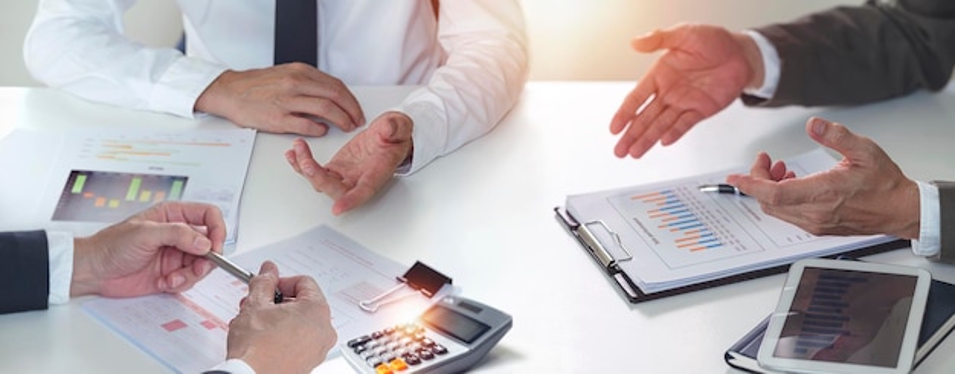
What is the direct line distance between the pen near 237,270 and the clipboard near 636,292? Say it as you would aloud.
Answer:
thirty-five centimetres
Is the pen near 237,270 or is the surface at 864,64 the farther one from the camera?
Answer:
the surface at 864,64
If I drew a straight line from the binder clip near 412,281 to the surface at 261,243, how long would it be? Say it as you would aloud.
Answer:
seventeen centimetres
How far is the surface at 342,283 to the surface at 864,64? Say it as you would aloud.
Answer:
sixty-nine centimetres
